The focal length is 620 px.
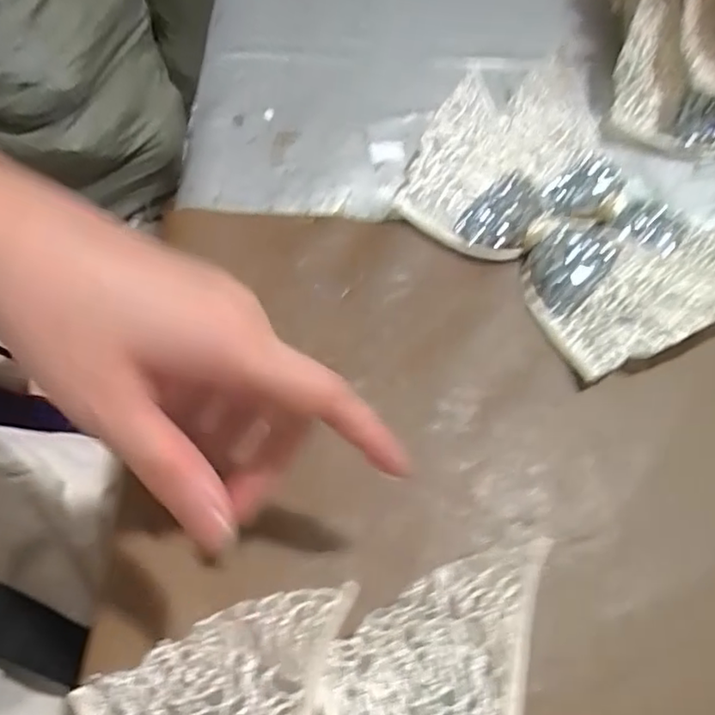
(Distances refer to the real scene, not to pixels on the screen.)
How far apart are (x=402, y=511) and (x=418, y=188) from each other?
19.5cm

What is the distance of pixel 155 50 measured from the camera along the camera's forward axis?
1244 mm

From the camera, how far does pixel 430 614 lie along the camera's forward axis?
258 mm

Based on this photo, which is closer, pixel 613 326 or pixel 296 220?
pixel 613 326

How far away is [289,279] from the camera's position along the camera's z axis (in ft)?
1.21

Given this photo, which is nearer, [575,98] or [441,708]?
[441,708]

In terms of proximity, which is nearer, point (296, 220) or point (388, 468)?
point (388, 468)

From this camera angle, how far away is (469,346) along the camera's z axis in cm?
33.9

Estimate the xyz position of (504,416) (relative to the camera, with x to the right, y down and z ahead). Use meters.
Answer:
(0.079, 0.031, 0.326)

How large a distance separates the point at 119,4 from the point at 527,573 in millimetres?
1117

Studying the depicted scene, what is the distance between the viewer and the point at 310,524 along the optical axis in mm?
296

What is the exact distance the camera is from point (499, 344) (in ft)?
1.12

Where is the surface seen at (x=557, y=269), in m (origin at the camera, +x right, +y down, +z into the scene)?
(0.114, -0.050, 0.353)

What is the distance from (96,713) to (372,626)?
111 millimetres

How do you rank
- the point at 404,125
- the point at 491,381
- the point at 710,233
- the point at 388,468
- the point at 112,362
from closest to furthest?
the point at 112,362
the point at 388,468
the point at 491,381
the point at 710,233
the point at 404,125

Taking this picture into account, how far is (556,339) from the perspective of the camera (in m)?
0.34

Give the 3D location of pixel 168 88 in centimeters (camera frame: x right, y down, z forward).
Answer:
(-35.7, -50.7, 123.6)

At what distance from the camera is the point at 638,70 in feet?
1.38

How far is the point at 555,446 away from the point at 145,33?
1.19 metres

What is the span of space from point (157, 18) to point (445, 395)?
1.18 meters

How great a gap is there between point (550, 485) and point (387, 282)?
14.4 cm

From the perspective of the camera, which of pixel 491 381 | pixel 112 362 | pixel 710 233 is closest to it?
pixel 112 362

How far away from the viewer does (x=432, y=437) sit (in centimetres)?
31.9
